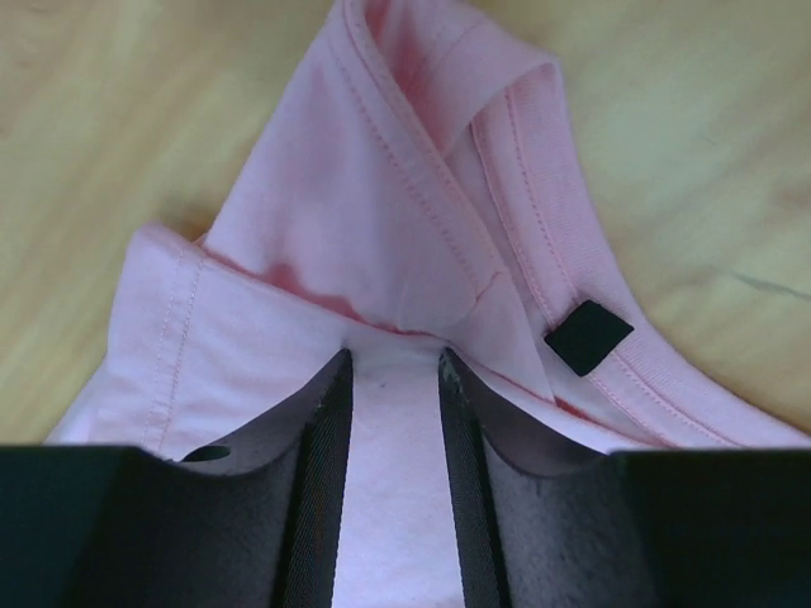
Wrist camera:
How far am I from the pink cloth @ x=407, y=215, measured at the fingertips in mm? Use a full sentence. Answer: The distance separating the pink cloth from the fingertips is 46 millimetres.
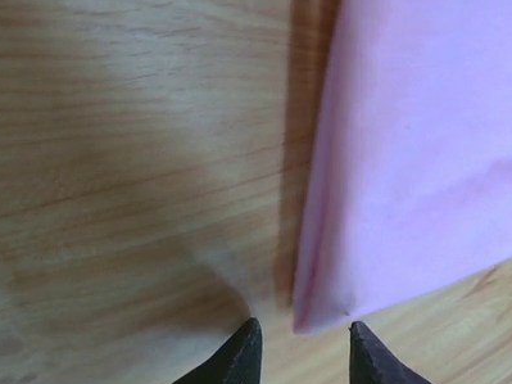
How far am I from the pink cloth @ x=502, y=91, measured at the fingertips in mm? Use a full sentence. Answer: The distance separating the pink cloth from the fingertips is 95 millimetres.
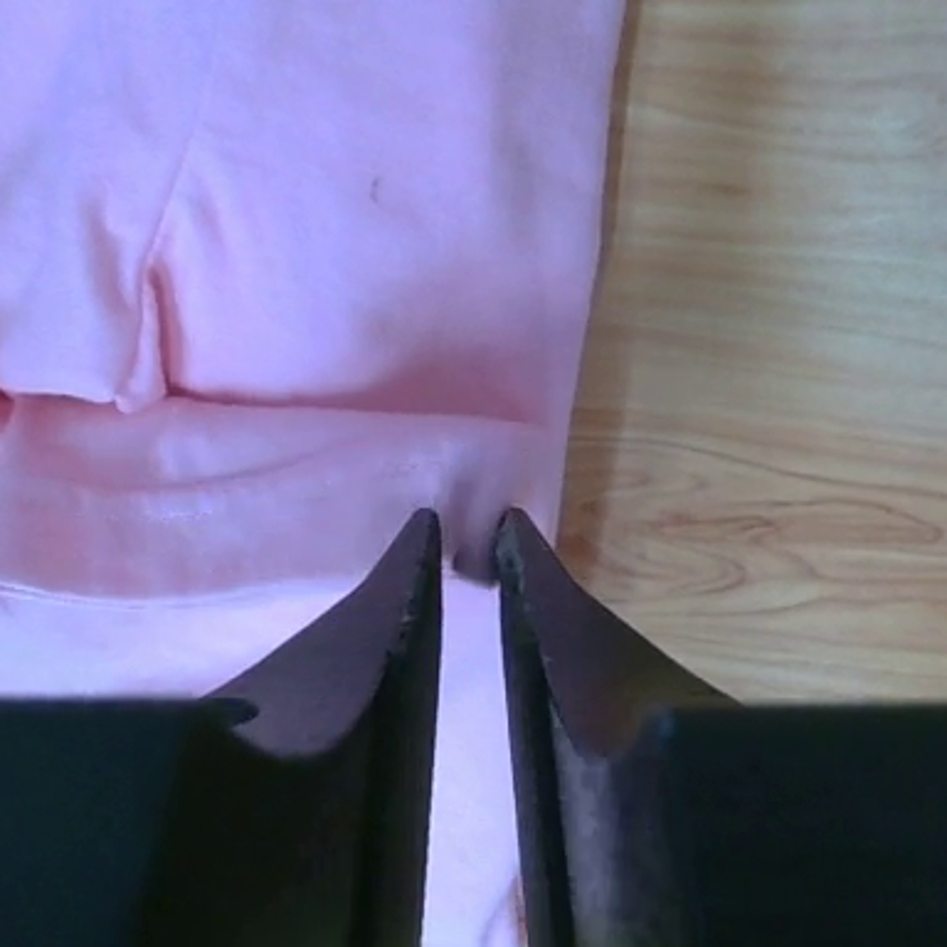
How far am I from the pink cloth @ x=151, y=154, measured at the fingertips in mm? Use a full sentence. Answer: The distance separating the pink cloth from the fingertips is 83 millimetres.
